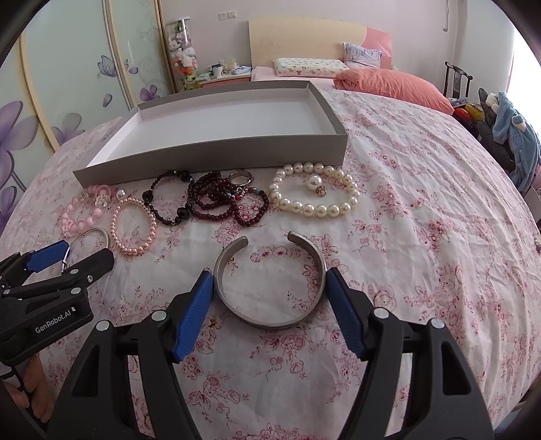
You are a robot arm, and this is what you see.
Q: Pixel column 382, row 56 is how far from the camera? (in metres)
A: 1.429 metres
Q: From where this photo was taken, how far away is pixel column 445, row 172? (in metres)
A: 0.186 metres
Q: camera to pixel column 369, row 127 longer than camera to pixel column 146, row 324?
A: Yes
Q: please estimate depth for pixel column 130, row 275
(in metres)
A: 0.127 metres
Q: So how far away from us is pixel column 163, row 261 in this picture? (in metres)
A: 0.135 metres
